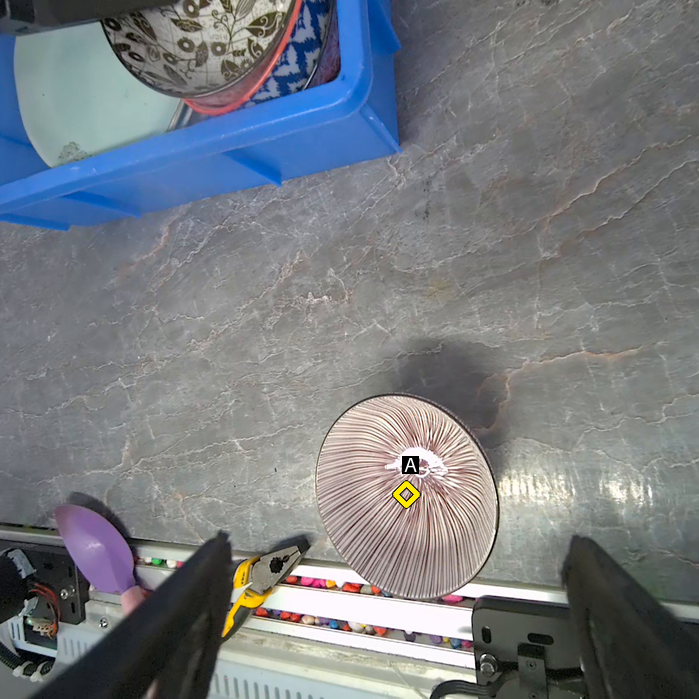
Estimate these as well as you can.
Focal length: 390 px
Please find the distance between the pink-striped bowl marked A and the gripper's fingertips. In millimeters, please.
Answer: around 187 millimetres
